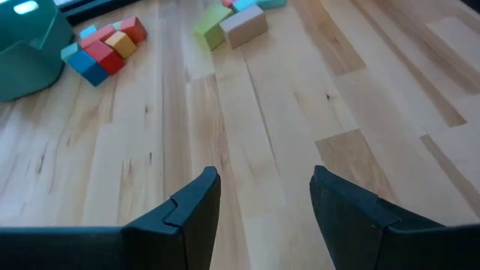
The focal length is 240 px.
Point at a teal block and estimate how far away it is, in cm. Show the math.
Location: (69, 51)
Edges: (61, 58), (76, 44)
Size in the image = √((76 − 61)² + (58 − 44)²) = 21 px
True size ≈ 3.6 cm
Distance from the camera = focal length × true size / size in the image = 240 × 3.6 / 21 = 41.1 cm
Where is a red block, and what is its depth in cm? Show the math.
Location: (99, 51)
Edges: (92, 43), (119, 69)
Size in the image = √((119 − 92)² + (69 − 43)²) = 37 px
True size ≈ 6.4 cm
Distance from the camera = focal length × true size / size in the image = 240 × 6.4 / 37 = 41.5 cm
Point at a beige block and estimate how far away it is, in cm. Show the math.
Location: (245, 25)
Edges: (225, 35), (265, 16)
Size in the image = √((265 − 225)² + (35 − 16)²) = 44 px
True size ≈ 6.2 cm
Distance from the camera = focal length × true size / size in the image = 240 × 6.2 / 44 = 33.8 cm
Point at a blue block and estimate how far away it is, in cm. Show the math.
Location: (84, 64)
Edges: (82, 74), (94, 60)
Size in the image = √((94 − 82)² + (74 − 60)²) = 18 px
True size ≈ 2.8 cm
Distance from the camera = focal length × true size / size in the image = 240 × 2.8 / 18 = 37.3 cm
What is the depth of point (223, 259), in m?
0.207
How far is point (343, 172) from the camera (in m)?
0.222
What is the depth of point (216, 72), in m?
0.336
